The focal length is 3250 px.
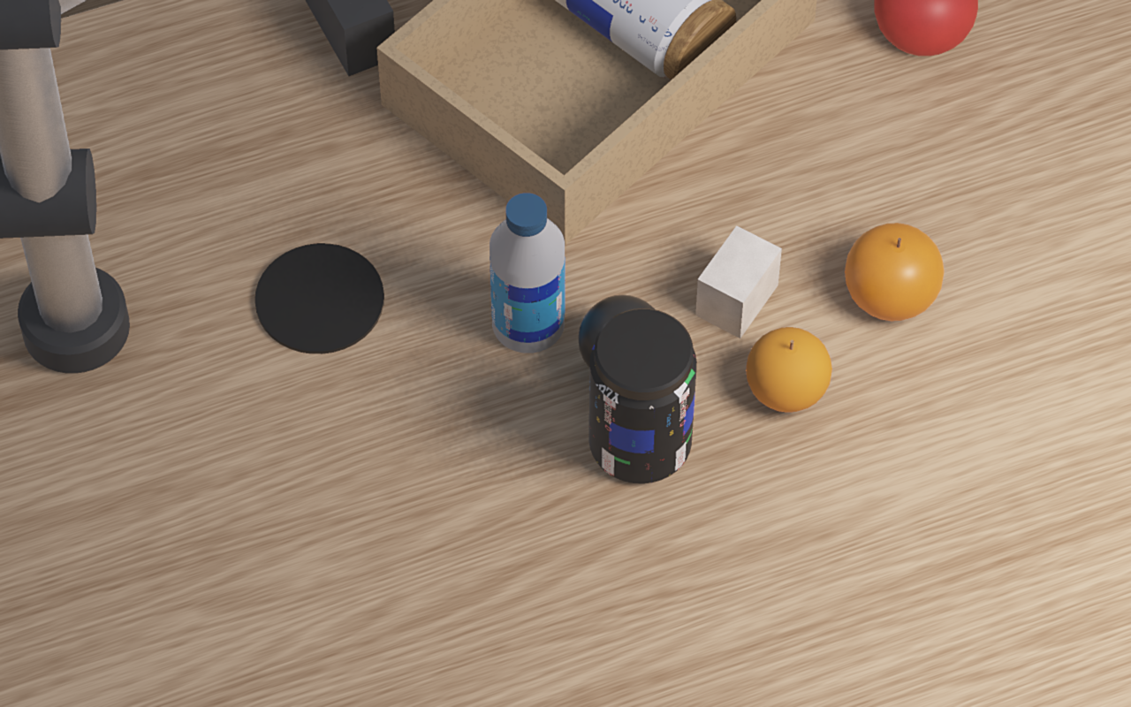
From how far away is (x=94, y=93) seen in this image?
8.561ft

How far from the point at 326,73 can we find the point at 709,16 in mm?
316

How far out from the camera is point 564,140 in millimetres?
2581

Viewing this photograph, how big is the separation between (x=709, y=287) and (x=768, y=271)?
0.159 ft

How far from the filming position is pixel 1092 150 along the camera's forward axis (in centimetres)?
257.9

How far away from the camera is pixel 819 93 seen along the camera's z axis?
2609 millimetres

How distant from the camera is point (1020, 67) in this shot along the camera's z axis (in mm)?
2623

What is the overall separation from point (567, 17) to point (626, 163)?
17.9cm

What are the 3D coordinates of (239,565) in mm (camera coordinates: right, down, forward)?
(-239, 155, 2382)

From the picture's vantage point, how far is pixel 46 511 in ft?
7.895

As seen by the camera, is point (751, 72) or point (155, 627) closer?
point (155, 627)

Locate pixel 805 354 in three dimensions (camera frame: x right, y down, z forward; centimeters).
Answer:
(17.8, 0.1, 241.0)

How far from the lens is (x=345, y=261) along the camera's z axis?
8.264 feet

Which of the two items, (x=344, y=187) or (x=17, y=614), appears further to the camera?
(x=344, y=187)

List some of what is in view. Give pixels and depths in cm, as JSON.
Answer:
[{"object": "coaster", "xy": [319, 298], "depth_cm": 250.1}, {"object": "bottle", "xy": [527, 277], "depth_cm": 238.9}]

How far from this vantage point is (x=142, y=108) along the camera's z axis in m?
2.602

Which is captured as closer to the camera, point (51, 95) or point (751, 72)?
point (51, 95)

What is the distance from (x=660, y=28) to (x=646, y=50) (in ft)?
0.079
